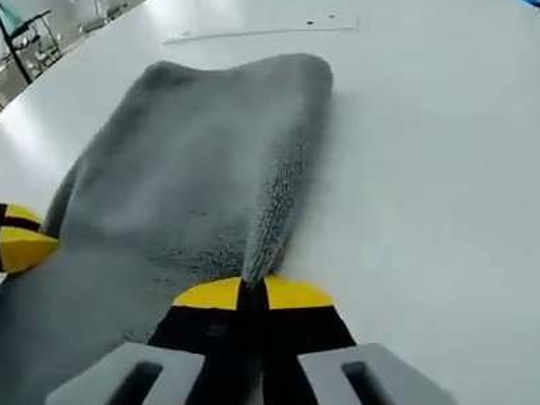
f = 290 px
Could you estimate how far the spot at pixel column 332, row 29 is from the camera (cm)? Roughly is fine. About 29 centimetres from the camera.
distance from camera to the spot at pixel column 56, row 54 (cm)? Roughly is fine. Around 191 centimetres.
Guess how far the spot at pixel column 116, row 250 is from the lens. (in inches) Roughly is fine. Maybe 6 inches.
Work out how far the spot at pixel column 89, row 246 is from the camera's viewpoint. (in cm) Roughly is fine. I'd say 15 centimetres.
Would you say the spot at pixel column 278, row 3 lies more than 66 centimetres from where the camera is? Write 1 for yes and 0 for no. 0
